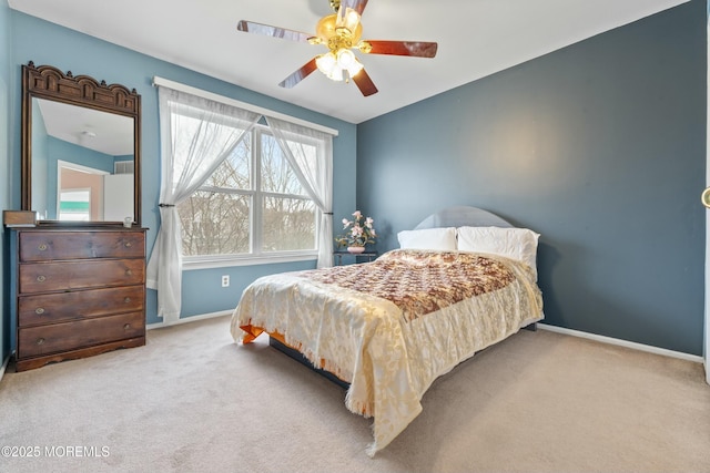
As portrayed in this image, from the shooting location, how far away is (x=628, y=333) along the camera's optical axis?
8.44ft

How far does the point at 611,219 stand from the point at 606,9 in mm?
1629

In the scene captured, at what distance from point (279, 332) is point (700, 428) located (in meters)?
2.34

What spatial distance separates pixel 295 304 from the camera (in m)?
2.02

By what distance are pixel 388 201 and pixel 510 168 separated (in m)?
1.69

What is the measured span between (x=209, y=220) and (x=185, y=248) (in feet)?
1.27

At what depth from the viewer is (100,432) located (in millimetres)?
1486

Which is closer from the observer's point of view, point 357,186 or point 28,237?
point 28,237

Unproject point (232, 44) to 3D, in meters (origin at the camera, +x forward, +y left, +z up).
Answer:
(2.79, 1.10, 1.72)

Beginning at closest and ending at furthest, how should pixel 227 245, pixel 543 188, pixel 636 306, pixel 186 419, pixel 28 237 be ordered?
pixel 186 419, pixel 28 237, pixel 636 306, pixel 543 188, pixel 227 245

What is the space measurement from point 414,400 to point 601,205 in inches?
97.1

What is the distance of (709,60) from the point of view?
6.88 feet

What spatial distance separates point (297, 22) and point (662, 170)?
10.1 feet

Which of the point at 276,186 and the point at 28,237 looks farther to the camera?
the point at 276,186

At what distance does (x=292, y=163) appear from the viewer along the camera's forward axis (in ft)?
13.3

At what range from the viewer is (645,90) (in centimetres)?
247

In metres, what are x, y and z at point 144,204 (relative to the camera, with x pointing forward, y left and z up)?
(2.96, 2.01, 0.31)

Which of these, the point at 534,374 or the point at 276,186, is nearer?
the point at 534,374

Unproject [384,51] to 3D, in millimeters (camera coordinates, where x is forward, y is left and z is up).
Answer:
(2139, -202, 1275)

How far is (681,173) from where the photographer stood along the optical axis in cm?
232

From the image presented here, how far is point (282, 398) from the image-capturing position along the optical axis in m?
1.80

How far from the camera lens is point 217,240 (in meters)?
3.53

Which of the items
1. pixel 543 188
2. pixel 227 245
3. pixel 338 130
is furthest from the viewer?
pixel 338 130
